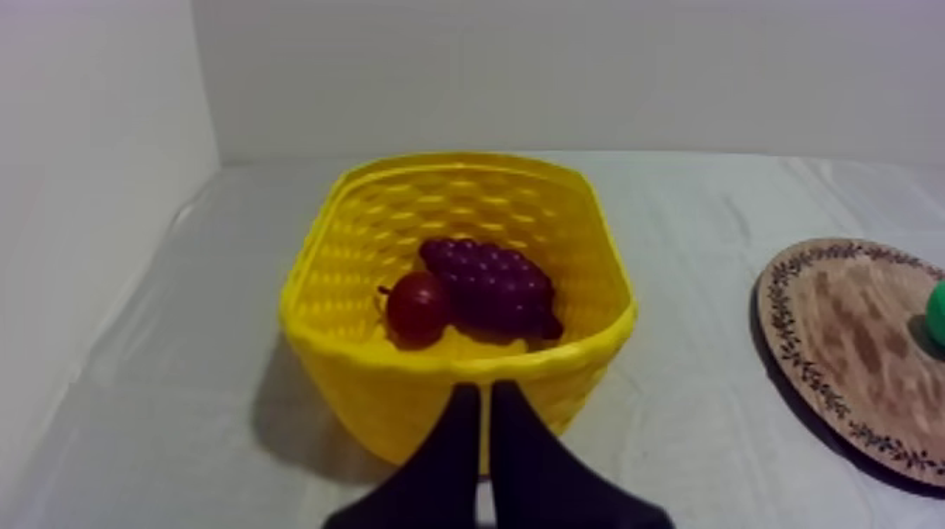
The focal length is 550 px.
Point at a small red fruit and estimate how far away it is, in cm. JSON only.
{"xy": [419, 306], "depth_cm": 38.2}
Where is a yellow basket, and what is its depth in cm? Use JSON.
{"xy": [353, 282], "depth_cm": 39.3}
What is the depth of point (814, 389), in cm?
33.2
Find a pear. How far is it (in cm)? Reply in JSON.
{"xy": [937, 317], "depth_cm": 34.9}
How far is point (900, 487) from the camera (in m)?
0.257
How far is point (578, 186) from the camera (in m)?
0.392
